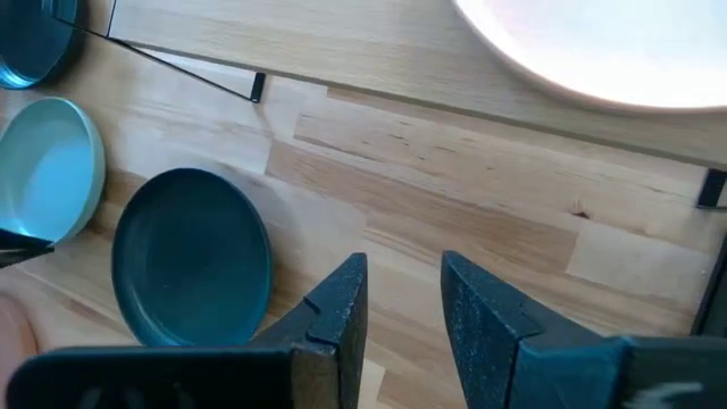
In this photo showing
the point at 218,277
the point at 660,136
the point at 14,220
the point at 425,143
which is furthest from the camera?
the point at 14,220

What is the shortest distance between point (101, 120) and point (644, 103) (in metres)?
0.537

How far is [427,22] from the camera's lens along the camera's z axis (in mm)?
178

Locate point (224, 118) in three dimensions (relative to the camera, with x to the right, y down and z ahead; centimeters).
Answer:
(-15.7, -9.3, 39.2)

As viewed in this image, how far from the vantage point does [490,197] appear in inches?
12.23

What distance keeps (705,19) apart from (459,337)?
0.535 ft

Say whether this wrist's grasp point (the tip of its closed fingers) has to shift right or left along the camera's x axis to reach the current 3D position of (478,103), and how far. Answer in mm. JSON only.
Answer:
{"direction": "right", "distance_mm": 39}

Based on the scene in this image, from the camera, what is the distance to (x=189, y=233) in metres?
0.392

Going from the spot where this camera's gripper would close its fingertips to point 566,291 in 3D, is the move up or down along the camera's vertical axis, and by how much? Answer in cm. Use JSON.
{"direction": "down", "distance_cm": 5.0}

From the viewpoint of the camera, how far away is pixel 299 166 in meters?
0.364

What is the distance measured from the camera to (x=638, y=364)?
0.037m

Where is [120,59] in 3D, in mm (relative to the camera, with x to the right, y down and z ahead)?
(-301, -175, 438)

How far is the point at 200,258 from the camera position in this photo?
1.273ft

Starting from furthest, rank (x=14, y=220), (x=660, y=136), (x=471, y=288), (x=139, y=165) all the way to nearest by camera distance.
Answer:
(x=14, y=220), (x=139, y=165), (x=660, y=136), (x=471, y=288)

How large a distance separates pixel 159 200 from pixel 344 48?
1.004 feet

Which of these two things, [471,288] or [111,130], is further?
[111,130]

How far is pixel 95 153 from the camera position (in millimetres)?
430

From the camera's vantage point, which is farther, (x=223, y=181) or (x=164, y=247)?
(x=164, y=247)

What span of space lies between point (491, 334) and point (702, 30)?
0.528ft

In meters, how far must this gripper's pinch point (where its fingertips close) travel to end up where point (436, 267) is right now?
0.222

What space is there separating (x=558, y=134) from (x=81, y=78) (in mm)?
551

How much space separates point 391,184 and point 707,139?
22.4 cm

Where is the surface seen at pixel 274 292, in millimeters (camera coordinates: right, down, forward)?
(-98, 88, 371)

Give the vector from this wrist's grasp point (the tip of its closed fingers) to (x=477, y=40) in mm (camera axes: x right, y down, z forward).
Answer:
(39, -95, 62)

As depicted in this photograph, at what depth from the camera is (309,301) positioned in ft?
0.239

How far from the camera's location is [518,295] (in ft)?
0.247
